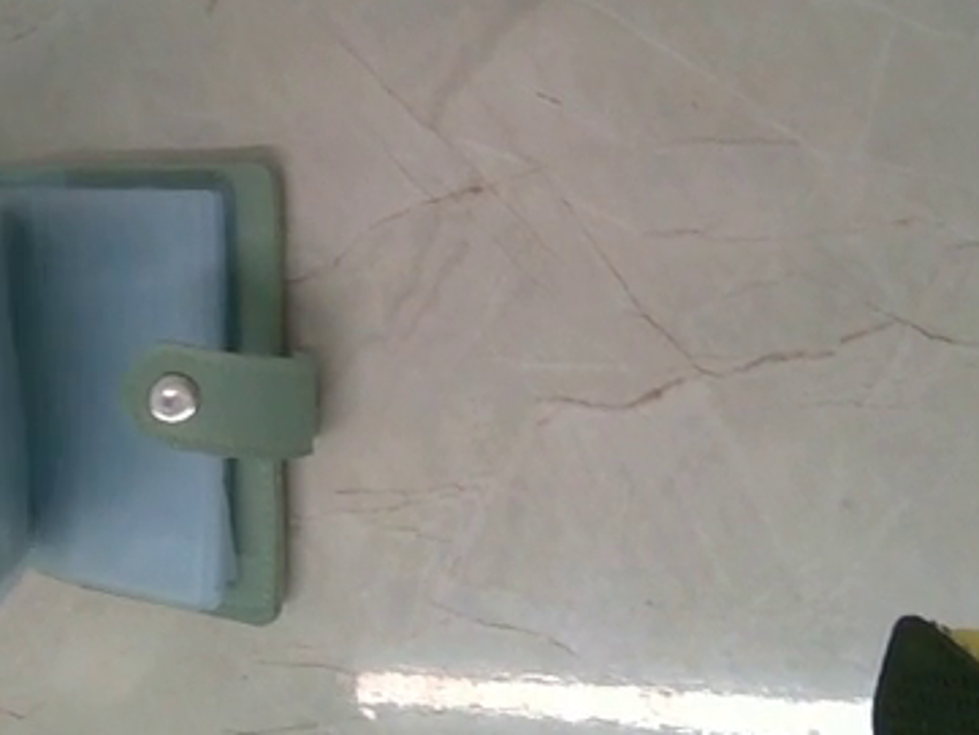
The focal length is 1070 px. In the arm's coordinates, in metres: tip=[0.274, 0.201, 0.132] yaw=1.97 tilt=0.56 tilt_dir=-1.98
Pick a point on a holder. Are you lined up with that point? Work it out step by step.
Holder: pixel (55, 381)
Going straight down, the gripper lands at: (692, 432)
Offset right in the image ≈ -0.148 m
Offset up in the image ≈ 0.004 m
Image right, in the arm's axes = (cos(yaw), sin(yaw)) = (cos(1.97), sin(1.97)) = (-0.389, 0.921)
Image up, in the arm's axes = (-sin(yaw), cos(yaw)) = (-0.921, -0.389)
Move = offset right × image right + offset up × image up = -0.148 × (-0.389, 0.921) + 0.004 × (-0.921, -0.389) = (0.054, -0.138) m
Goal = tip + move = (0.274, 0.201) + (0.054, -0.138) = (0.328, 0.063) m
Length of the move = √(0.054² + (-0.138)²) = 0.148 m
Lined up (within 0.02 m)? 0.148 ≥ 0.02, so no
